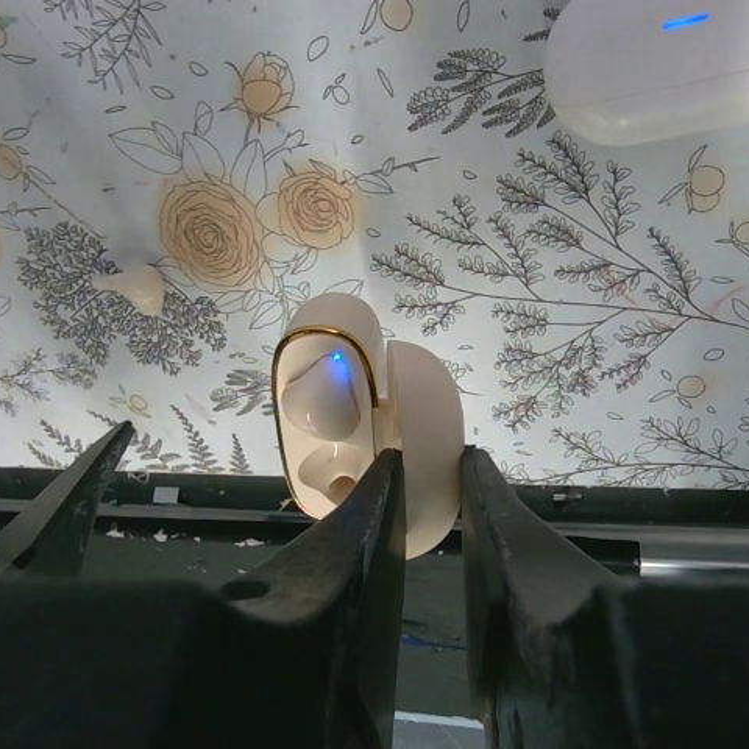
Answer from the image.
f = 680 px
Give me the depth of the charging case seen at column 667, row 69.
approximately 15.9 centimeters
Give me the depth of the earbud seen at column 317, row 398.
approximately 14.3 centimeters
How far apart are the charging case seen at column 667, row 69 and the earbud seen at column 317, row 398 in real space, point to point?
approximately 11.3 centimeters
